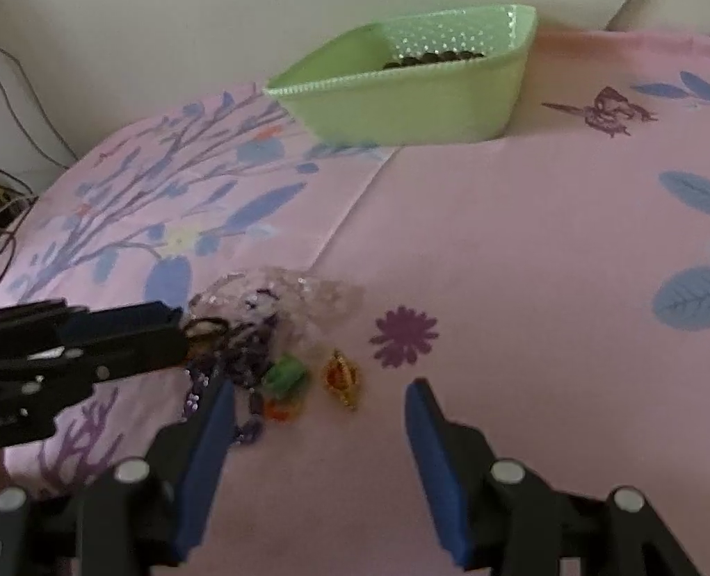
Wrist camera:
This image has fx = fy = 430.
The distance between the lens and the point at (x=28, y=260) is 374mm.
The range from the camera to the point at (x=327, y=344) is 165mm.
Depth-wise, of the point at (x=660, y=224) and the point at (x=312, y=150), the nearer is the point at (x=660, y=224).
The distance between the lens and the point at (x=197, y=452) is 80mm.
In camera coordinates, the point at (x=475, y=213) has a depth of 188mm.
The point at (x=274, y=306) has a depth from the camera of 188mm.
